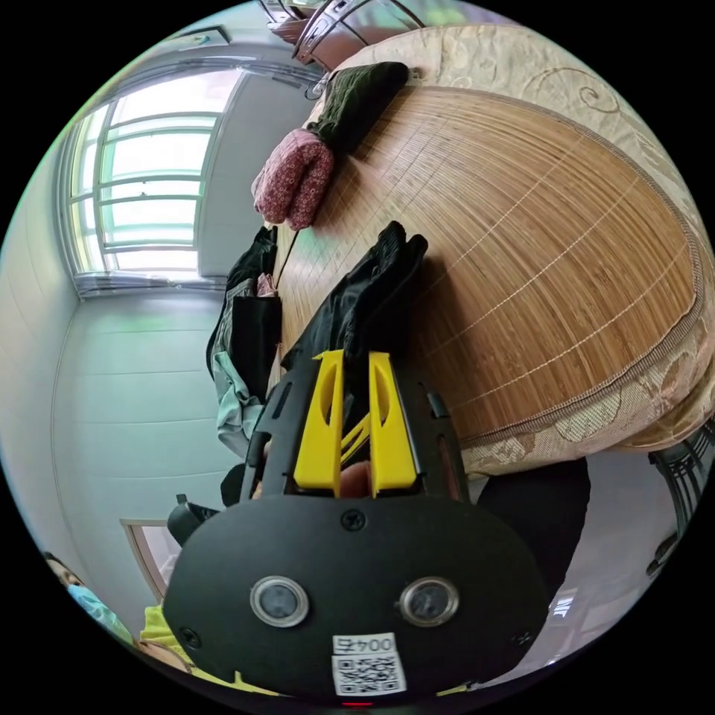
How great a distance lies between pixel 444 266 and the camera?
0.234 meters

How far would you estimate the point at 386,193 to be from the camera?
31.3 centimetres

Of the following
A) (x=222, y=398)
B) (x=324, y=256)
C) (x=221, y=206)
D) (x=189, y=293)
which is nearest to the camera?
(x=324, y=256)

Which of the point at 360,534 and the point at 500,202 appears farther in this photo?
the point at 500,202

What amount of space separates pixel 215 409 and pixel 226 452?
510mm

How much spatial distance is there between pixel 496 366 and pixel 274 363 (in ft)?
2.888

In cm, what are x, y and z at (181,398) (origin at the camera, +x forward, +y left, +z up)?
(185.1, 206.6, -42.1)

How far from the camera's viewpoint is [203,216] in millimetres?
1549

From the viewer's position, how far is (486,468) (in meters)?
0.193

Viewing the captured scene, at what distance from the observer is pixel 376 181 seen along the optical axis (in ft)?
1.092

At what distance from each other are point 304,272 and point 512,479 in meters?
0.711

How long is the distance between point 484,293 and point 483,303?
1.1 cm

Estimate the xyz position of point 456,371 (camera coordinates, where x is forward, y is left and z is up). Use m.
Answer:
(0.227, -0.114, -0.010)

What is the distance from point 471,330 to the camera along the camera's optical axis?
21.0cm

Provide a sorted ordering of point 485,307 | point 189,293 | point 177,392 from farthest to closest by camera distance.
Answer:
point 189,293, point 177,392, point 485,307

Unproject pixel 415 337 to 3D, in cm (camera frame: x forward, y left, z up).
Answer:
(27.9, -7.7, 3.4)

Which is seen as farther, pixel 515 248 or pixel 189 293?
pixel 189 293

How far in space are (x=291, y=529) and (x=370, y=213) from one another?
1.525ft

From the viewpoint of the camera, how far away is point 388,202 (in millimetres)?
309

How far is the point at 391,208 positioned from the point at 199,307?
3201mm

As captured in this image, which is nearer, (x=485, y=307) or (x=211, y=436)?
(x=485, y=307)

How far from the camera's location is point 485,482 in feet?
0.651

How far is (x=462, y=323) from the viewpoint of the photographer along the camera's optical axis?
0.220 meters
